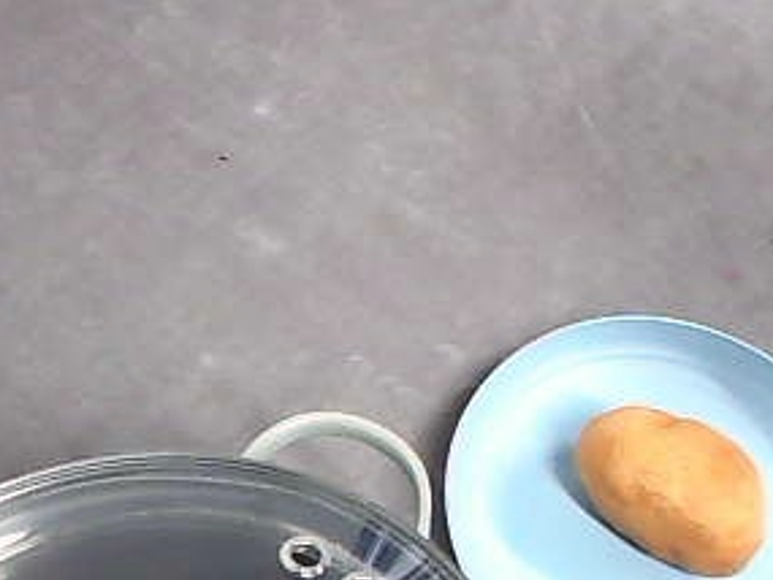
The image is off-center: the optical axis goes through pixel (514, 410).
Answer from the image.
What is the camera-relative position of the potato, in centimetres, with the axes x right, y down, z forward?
(6.7, 3.1, 52.6)
